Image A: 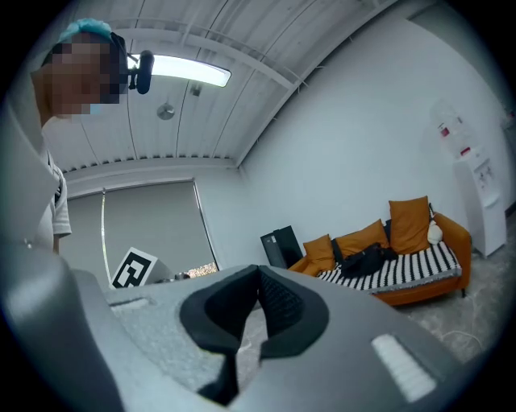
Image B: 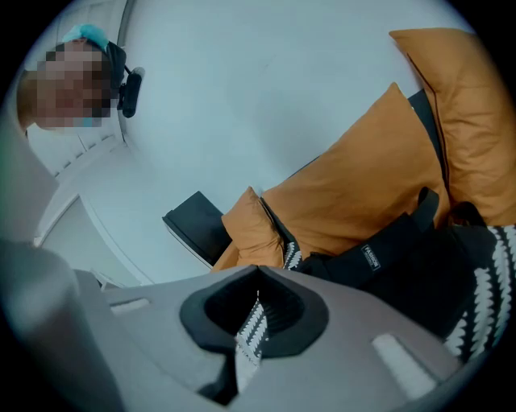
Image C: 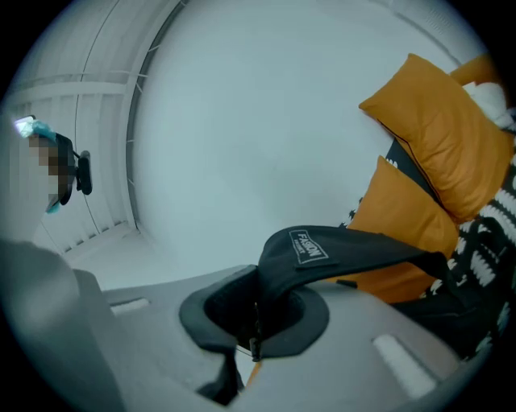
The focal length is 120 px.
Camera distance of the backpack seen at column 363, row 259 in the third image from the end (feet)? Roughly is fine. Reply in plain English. The backpack seen at column 363, row 259 in the third image from the end appears at a camera distance of 3 feet.
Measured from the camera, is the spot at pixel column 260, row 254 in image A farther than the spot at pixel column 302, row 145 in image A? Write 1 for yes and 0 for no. 1
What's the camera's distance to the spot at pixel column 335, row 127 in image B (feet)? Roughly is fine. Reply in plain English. Measured from the camera, the spot at pixel column 335, row 127 in image B is 1 foot away.
